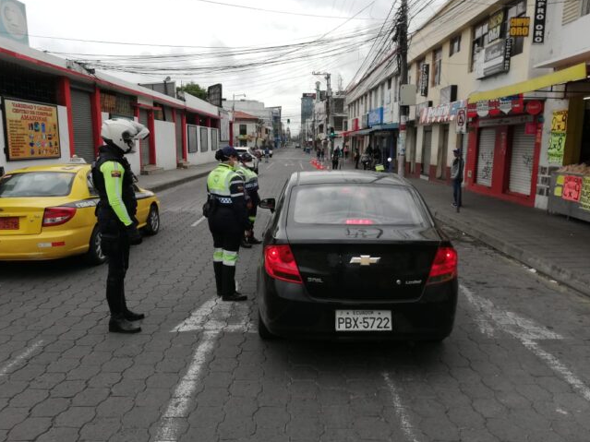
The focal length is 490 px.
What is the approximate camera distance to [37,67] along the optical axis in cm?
1494

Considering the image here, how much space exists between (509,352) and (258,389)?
2287 mm

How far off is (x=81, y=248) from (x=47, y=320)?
1857 mm

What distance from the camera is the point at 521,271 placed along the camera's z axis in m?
7.43

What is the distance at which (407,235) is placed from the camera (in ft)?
12.6

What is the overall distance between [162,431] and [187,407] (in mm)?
308

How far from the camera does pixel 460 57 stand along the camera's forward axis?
19.0 metres

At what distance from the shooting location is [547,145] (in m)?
12.7

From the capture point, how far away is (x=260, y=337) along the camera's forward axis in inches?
179

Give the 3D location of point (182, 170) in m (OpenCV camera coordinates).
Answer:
(-6.92, -3.11, 30.50)

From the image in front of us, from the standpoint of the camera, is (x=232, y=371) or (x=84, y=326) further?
(x=84, y=326)

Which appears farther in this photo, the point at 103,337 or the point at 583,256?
the point at 583,256

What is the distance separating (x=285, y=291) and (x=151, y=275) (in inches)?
142

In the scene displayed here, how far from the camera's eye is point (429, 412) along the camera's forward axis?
3.36 m

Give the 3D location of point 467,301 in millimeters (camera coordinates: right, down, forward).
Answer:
(2035, 948, 5798)

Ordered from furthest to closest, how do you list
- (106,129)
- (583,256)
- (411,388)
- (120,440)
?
(583,256)
(106,129)
(411,388)
(120,440)

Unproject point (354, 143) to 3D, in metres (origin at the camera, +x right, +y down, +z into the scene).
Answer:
(6.52, -8.54, 54.60)

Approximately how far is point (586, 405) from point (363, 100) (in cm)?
4204

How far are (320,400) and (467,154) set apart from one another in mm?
16854

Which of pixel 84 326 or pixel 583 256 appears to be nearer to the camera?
pixel 84 326

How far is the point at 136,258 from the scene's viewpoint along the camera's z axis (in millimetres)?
7803

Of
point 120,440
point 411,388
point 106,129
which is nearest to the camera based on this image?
point 120,440

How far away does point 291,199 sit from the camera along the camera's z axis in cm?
451
